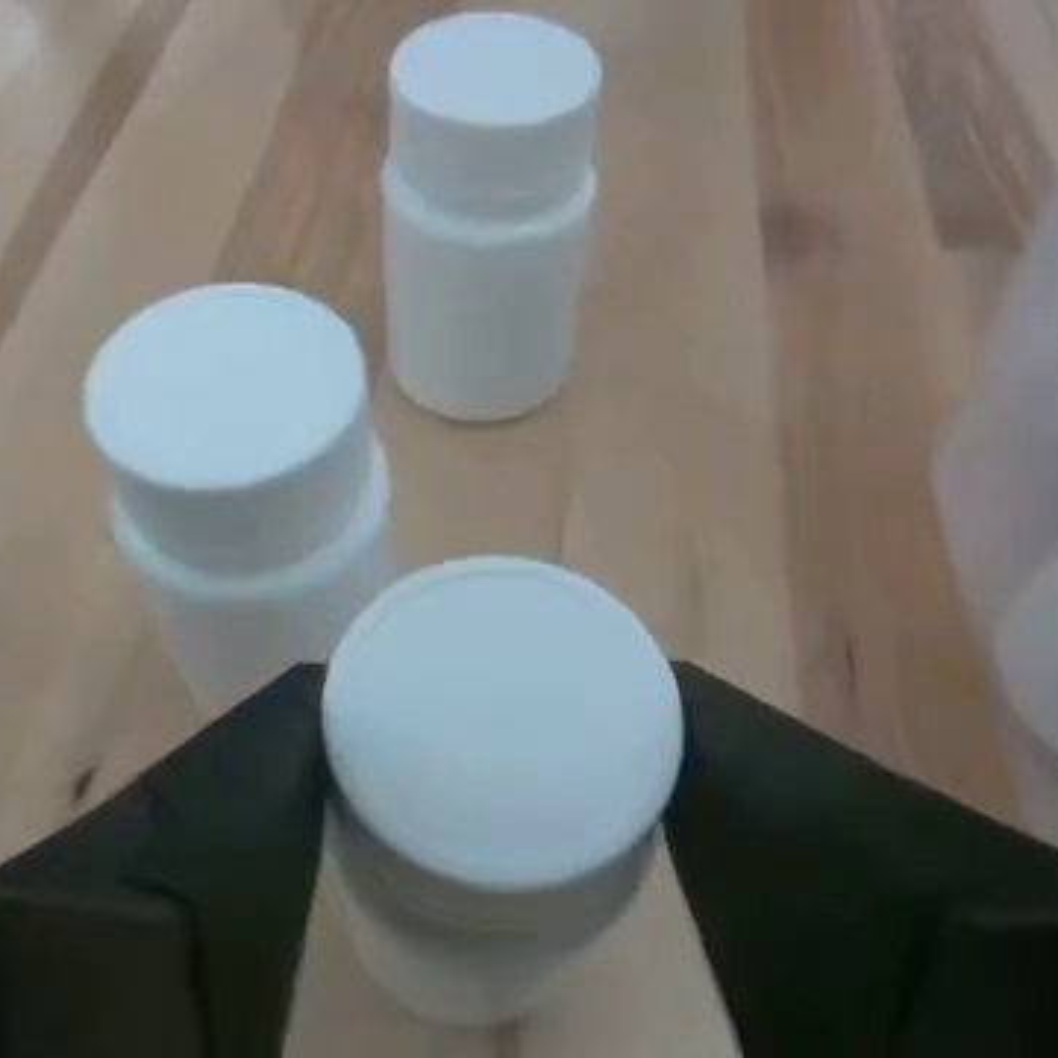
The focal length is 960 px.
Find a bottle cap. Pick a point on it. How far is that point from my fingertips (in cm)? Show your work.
Where the fingertips would meet: at (490, 698), depth ≈ 10.9 cm
Bottle cap: at (224, 383), depth ≈ 12.0 cm
Forward = object depth − fingertip depth = 12.0 − 10.9 = 1.1 cm
Right of the fingertips ≈ -3.2 cm
Down from the fingertips ≈ -3.8 cm
Distance = √(forward² + right² + down²) = √(1.1² + (-3.2)² + (-3.8)²) = 5.1 cm
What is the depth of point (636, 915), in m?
0.149
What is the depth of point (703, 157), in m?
0.259
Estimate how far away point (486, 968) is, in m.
0.106
